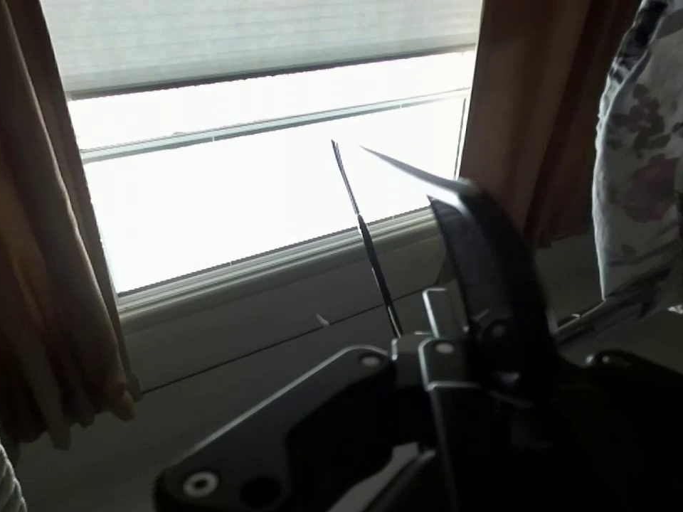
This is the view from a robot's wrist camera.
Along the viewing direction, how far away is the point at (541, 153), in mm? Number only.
1438

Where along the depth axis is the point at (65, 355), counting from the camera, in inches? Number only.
45.8

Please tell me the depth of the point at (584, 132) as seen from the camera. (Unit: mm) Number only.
1486

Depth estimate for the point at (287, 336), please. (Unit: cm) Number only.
153.8

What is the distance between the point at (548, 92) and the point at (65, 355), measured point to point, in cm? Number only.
130.6

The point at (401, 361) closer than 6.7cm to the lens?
nope

